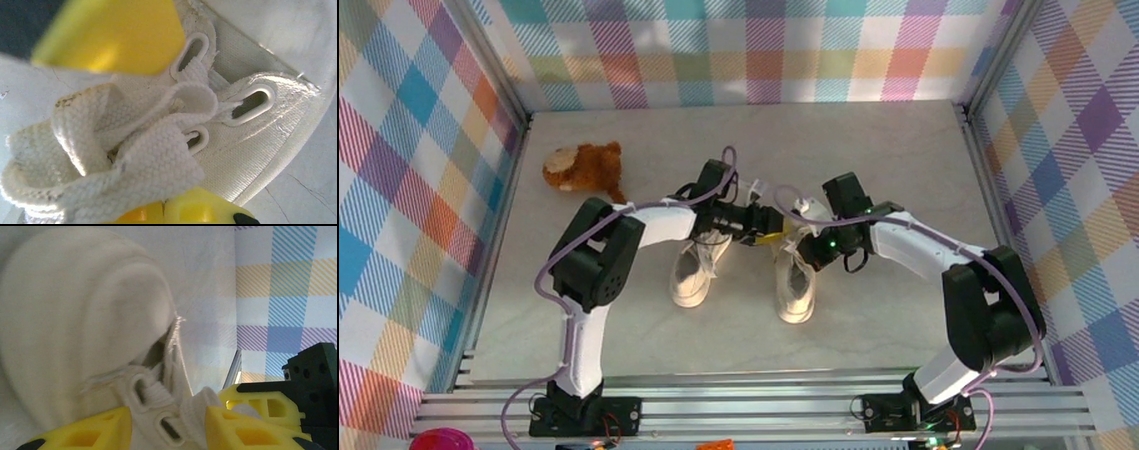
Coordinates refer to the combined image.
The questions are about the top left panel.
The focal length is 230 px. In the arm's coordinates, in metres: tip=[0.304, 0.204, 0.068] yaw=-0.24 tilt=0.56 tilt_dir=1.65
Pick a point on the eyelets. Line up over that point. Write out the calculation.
Eyelets: at (252, 104)
Spot straight below the gripper: (179, 164)
Gap right in the picture ~ 0.038 m
Gap up in the picture ~ 0.036 m
Picture right, in the arm's axes = (cos(yaw), sin(yaw)) = (cos(-0.24), sin(-0.24)) = (0.971, -0.238)
Picture up, in the arm's axes = (-sin(yaw), cos(yaw)) = (0.238, 0.971)
Move = gap right * picture right + gap up * picture up = 0.038 * (0.971, -0.238) + 0.036 * (0.238, 0.971) = (0.045, 0.026) m
Goal = tip + move = (0.304, 0.204) + (0.045, 0.026) = (0.349, 0.230) m
Length of the move = sqrt(0.045**2 + 0.026**2) = 0.052 m
Lined up before moving (within 0.02 m)? 0.052 >= 0.02, so no
